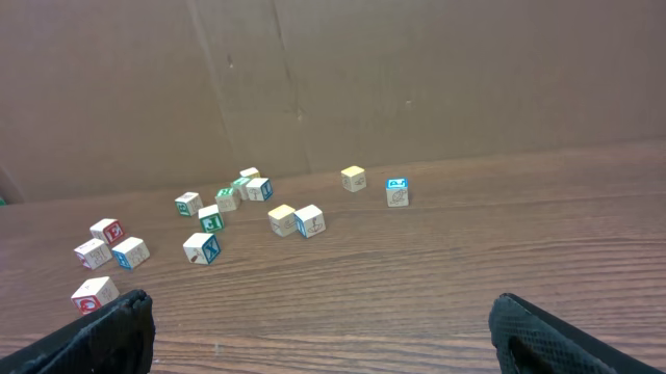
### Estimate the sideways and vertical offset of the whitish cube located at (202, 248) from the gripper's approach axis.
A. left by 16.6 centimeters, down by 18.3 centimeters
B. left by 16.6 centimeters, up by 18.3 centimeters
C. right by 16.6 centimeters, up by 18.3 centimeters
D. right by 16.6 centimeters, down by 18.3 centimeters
A

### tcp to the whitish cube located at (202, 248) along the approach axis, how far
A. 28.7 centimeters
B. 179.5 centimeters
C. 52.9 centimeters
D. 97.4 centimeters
A

